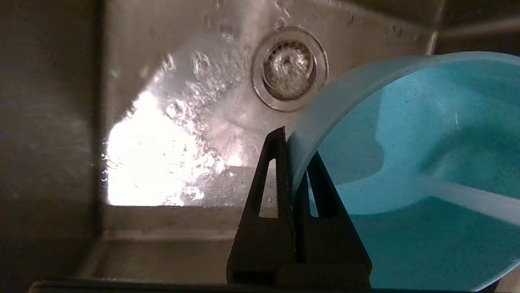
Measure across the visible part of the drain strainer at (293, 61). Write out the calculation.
True size ≈ 12.1 cm
Endpoints: (263, 101), (313, 37)
Size in pixels = √((313 − 263)² + (101 − 37)²) = 81 px
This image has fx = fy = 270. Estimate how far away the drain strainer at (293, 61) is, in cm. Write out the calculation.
Distance from the camera = focal length × true size ÷ size in pixels = 270 × 12.1 ÷ 81 = 40.3 cm
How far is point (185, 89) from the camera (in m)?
0.362
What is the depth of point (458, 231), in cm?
15.5
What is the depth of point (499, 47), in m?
0.363
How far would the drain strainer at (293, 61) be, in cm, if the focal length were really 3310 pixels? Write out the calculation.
Distance from the camera = focal length × true size ÷ size in pixels = 3310 × 12.1 ÷ 81 = 494.5 cm
